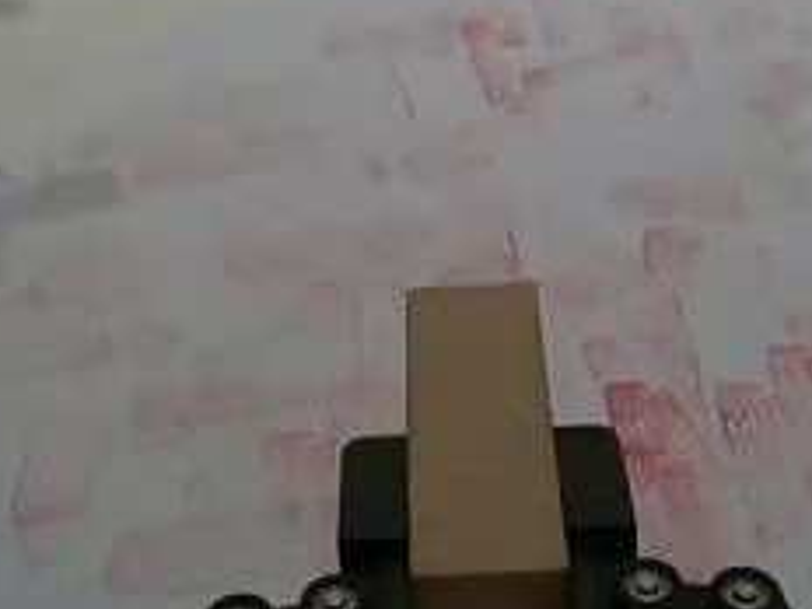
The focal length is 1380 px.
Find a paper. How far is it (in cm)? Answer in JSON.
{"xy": [659, 159], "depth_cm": 28.9}
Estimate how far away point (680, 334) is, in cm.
24.5
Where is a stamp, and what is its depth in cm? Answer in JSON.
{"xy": [481, 474], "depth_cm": 15.8}
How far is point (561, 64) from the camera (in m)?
0.317
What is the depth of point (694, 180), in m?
0.282
